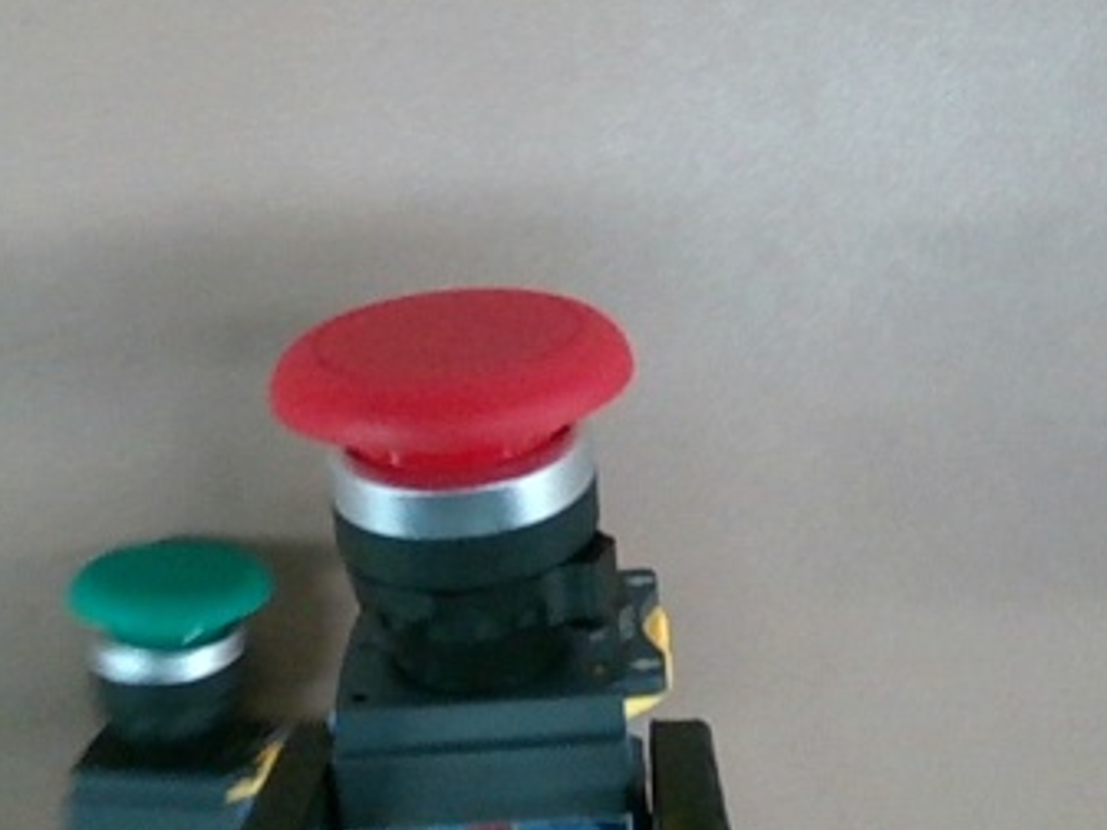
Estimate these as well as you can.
Prompt: hey which is further back, the red button @ (x=446, y=387) or the green-capped button @ (x=172, y=591)
Format: JSON
Response: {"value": "green-capped button"}

Prompt: Estimate how far the green-capped button @ (x=172, y=591) lies from the red button @ (x=446, y=387) in the physical scene. (in cm) Format: JSON
Response: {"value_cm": 14.2}

Prompt: How much length does the green-capped button @ (x=172, y=591) have in cm? Format: JSON
Response: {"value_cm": 3.8}

